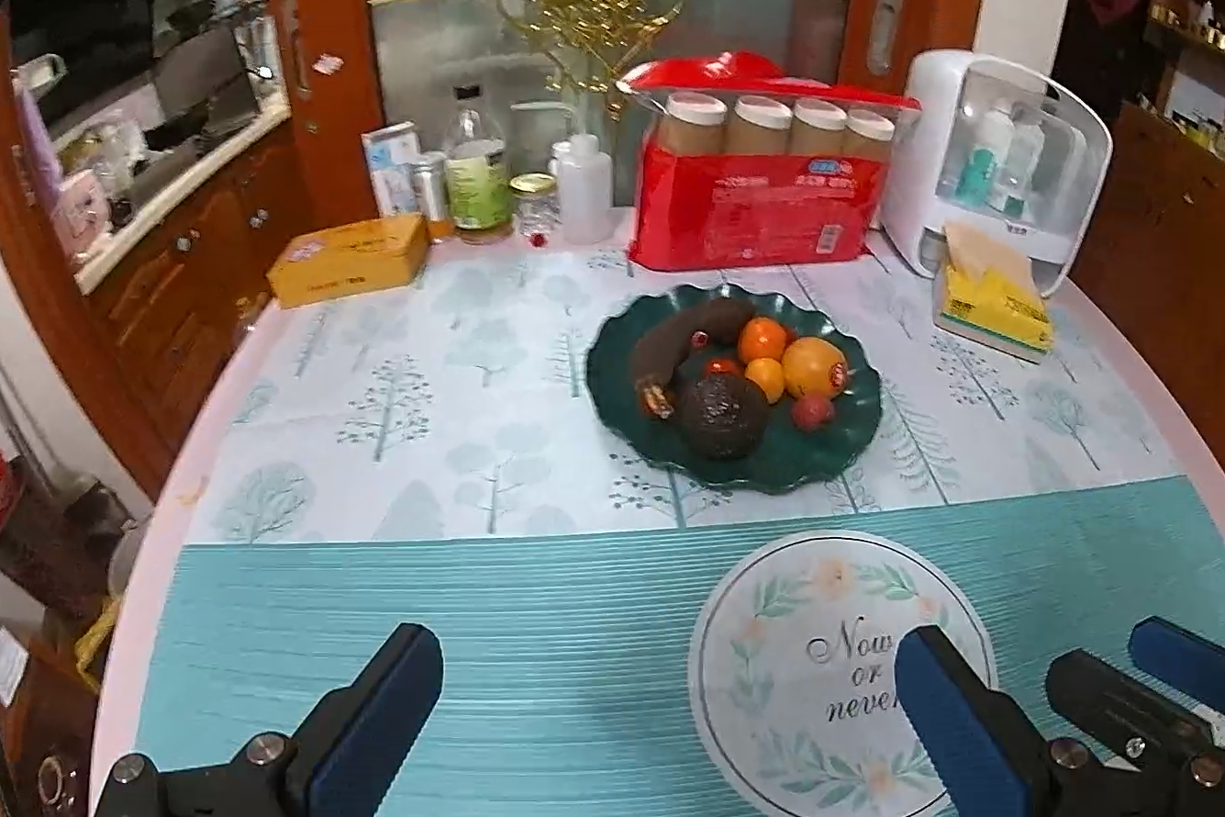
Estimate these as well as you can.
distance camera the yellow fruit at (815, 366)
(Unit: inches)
It's about 16.6 in away.
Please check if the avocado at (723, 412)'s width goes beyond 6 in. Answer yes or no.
no
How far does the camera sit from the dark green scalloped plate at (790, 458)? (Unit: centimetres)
Close to 41.3 cm.
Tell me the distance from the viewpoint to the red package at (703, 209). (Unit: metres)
About 0.518 m from the camera.
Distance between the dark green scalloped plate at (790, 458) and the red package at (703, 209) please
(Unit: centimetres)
The distance is about 27.7 cm.
